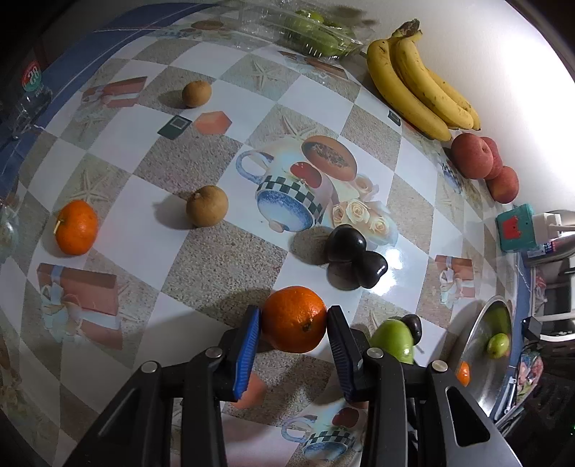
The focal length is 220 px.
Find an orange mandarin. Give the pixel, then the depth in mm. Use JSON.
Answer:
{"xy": [293, 319], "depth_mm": 112}

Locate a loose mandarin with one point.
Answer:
(76,227)

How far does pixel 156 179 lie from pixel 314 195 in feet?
0.398

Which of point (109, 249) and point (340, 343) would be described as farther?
point (109, 249)

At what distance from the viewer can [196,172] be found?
142 millimetres

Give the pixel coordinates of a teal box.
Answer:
(516, 228)

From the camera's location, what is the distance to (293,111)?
0.174 meters

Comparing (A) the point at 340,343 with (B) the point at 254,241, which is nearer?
(A) the point at 340,343

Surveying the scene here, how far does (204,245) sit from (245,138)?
91 mm

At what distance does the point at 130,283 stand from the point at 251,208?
99 millimetres

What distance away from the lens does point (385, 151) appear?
19.8cm

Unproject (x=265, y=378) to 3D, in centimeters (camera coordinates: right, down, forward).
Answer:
(-1.8, 8.5, 13.2)

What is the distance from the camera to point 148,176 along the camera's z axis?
0.130 meters

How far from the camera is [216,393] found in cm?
6.4

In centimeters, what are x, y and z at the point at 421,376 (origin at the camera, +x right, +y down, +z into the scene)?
(5.2, 4.9, 6.7)

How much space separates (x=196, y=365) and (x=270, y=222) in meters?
0.107

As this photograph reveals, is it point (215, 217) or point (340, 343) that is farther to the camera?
point (215, 217)

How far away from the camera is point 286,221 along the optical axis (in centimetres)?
15.6

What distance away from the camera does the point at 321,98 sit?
7.32 inches

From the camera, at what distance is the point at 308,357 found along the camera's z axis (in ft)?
0.471
